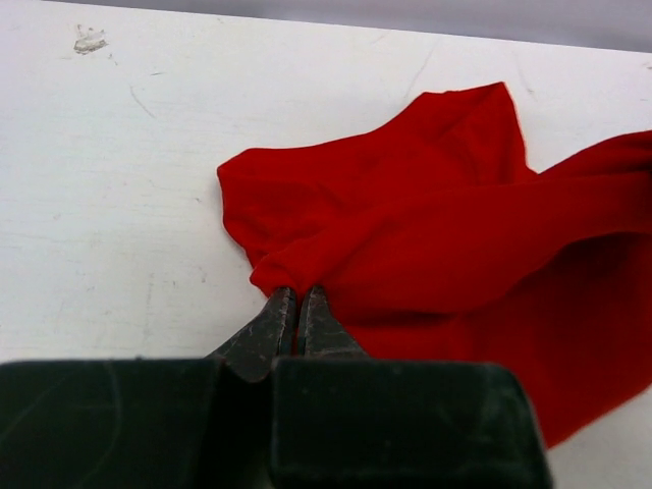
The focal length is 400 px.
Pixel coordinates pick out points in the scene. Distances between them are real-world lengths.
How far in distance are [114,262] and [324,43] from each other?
0.257 metres

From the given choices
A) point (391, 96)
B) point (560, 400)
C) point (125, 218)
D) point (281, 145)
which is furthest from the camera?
point (391, 96)

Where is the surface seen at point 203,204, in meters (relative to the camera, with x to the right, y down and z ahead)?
(-0.079, -0.030, 0.274)

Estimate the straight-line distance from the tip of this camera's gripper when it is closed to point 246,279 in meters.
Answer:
0.110

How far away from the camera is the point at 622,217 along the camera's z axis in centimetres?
16.4

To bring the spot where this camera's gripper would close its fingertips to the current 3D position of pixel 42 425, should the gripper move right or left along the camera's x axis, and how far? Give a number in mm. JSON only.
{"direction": "left", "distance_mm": 17}

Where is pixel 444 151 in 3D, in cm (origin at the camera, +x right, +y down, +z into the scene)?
(9.3, -7.2, 29.5)

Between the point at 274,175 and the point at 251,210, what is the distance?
3.2cm

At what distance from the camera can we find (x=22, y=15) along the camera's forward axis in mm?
349

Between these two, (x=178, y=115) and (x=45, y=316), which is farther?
(x=178, y=115)

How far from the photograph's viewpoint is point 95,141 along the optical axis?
0.961 ft

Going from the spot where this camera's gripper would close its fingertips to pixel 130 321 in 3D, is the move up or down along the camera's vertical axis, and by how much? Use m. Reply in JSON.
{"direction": "down", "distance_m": 0.027}

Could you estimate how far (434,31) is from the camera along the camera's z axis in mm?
382

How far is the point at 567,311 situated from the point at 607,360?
3.0 cm

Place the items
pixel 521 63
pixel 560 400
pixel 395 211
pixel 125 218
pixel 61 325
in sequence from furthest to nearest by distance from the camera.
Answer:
pixel 521 63 > pixel 125 218 > pixel 61 325 > pixel 560 400 > pixel 395 211

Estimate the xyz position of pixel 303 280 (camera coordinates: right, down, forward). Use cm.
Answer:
(-0.5, 1.1, 14.1)

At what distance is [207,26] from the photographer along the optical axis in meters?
0.357

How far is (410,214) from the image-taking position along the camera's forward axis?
167mm

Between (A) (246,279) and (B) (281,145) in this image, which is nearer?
(A) (246,279)

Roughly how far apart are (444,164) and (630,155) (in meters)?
0.132

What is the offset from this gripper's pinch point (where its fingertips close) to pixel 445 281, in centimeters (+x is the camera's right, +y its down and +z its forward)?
(5.9, -0.3, 1.8)

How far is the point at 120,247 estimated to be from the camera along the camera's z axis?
10.11 inches

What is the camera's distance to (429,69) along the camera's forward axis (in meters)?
0.349

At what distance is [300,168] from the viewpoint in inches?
11.10

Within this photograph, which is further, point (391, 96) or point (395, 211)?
point (391, 96)

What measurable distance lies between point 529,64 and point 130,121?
347 mm

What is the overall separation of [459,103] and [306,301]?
0.258m
